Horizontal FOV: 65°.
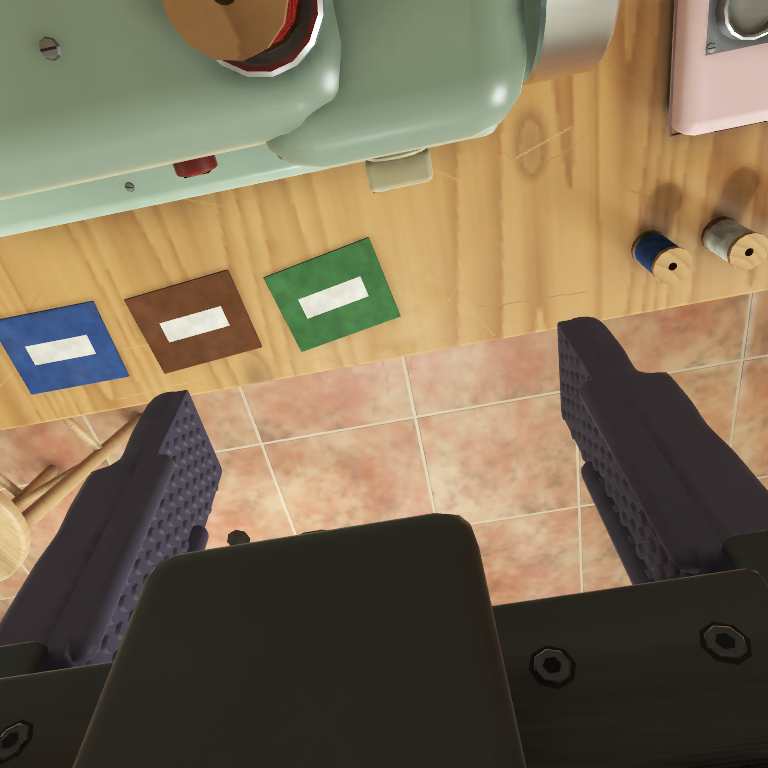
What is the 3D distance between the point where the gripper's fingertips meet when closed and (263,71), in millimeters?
112

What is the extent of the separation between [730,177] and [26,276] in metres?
0.60

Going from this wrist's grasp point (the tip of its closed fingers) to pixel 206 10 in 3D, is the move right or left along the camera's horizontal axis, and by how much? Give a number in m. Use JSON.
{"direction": "left", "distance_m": 0.042}

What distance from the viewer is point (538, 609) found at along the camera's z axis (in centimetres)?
7.0

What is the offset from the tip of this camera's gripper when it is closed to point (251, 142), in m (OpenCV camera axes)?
(-0.049, -0.095, 0.069)

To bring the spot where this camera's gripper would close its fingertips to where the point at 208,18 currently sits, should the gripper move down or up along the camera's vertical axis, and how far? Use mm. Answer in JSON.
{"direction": "up", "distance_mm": 94}

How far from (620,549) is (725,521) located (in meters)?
0.03

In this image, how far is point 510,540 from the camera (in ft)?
5.80

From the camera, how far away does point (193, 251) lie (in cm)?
51.7

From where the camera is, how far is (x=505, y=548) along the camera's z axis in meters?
1.79

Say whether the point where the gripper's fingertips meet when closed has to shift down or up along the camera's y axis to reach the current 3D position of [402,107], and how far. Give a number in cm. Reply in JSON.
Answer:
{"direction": "up", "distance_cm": 10.4}

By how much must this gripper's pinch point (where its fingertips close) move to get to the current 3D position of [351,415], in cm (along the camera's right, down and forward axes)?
(-8.1, 7.5, 136.7)

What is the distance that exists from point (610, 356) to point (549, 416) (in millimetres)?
1466

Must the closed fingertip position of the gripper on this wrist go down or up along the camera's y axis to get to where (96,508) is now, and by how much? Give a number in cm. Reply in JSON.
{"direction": "down", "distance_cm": 2.0}

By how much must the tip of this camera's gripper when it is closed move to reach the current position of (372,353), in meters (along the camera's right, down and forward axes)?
(-0.010, -0.033, 0.415)

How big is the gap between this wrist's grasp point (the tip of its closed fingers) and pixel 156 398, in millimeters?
56

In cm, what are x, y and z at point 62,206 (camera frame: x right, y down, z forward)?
(-22.7, -12.6, 42.6)

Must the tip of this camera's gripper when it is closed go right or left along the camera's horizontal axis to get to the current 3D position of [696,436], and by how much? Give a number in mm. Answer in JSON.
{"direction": "right", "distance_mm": 55}

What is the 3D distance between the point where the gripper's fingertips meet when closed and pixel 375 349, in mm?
415

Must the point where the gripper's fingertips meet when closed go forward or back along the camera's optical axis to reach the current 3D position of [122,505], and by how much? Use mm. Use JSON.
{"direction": "back", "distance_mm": 40}
